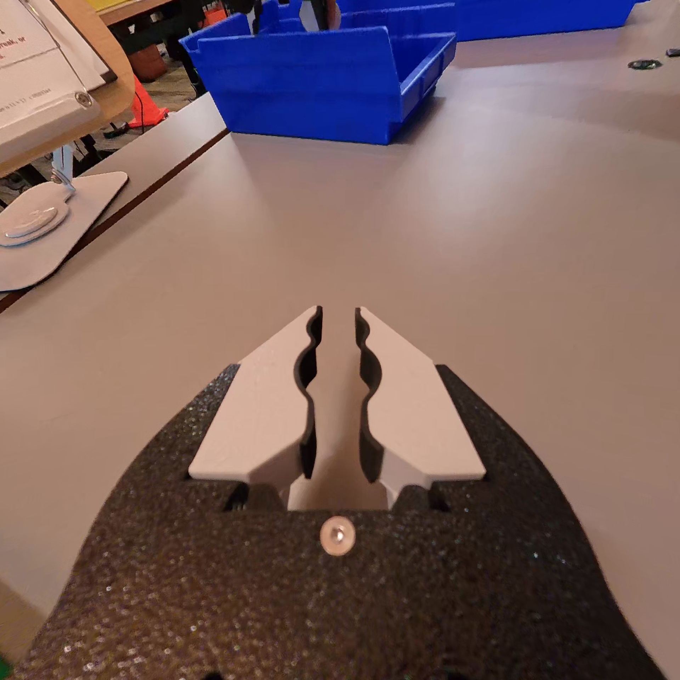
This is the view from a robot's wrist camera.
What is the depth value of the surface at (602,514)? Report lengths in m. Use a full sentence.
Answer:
The range from the camera to the surface at (602,514) is 0.132 metres.
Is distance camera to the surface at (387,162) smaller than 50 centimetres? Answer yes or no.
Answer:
Yes.
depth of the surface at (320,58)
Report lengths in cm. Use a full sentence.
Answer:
Seen from the camera, the surface at (320,58) lies at a depth of 30.0 centimetres.
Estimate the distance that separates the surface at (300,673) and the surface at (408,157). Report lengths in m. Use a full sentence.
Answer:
The surface at (408,157) lies at a distance from the surface at (300,673) of about 0.395 metres.
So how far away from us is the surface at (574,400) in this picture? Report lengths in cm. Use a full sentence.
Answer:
The surface at (574,400) is at a depth of 16.0 centimetres.
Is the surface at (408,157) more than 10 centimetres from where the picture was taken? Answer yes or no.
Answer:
Yes.
